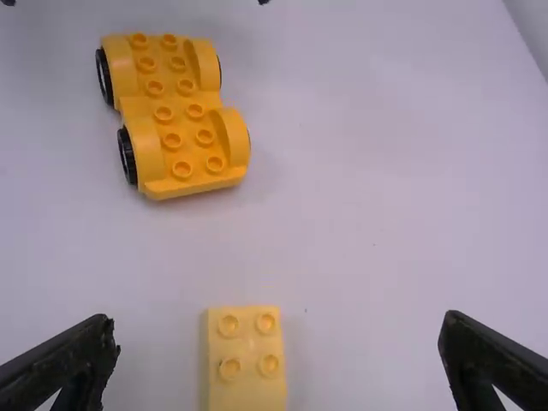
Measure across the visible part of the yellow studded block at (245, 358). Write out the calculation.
Real size ≈ 3.2 cm
Edges: (205, 358), (283, 358)
Apparent size = 283 − 205 = 78 px
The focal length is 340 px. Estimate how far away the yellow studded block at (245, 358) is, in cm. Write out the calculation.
Depth = focal length × real size / apparent size = 340 × 3.2 / 78 = 13.9 cm
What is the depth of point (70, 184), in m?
0.16
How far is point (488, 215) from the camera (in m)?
0.26
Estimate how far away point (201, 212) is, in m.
0.17
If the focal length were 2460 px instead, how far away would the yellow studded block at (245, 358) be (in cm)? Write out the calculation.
Depth = focal length × real size / apparent size = 2460 × 3.2 / 78 = 100.9 cm
